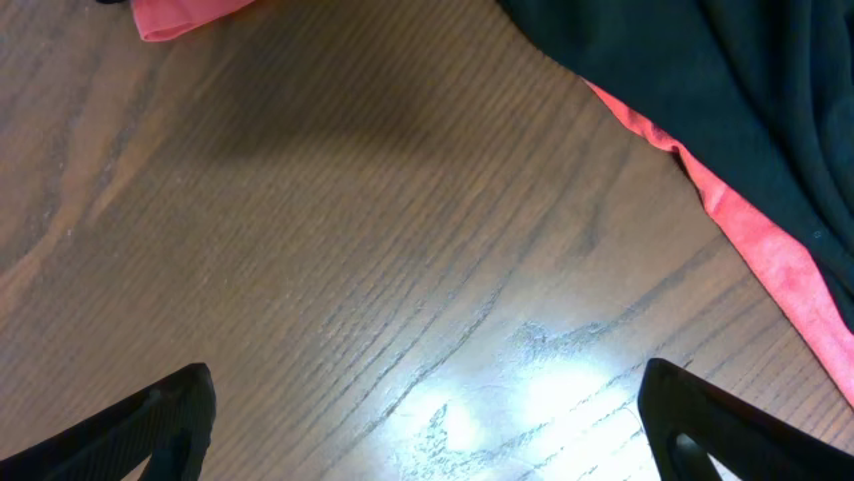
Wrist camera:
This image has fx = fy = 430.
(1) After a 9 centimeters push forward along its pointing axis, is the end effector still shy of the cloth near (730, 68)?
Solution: Yes
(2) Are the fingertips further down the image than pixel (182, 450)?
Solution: No.
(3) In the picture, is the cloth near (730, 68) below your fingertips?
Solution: No.
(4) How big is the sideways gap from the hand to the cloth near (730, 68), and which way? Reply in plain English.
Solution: Maybe 12.9 centimeters right.
